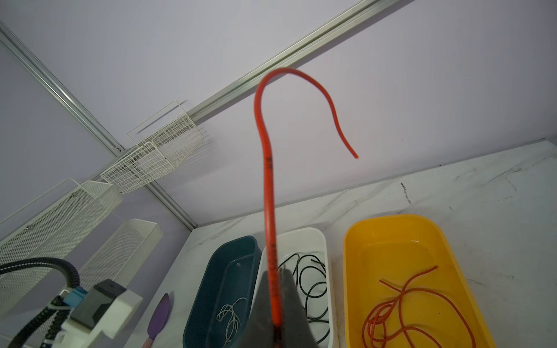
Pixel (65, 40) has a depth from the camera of 537 mm.
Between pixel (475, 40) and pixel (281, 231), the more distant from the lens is pixel (281, 231).
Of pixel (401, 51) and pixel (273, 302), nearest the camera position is pixel (273, 302).
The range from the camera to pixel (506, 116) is 423 mm.
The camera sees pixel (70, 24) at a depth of 508 mm.
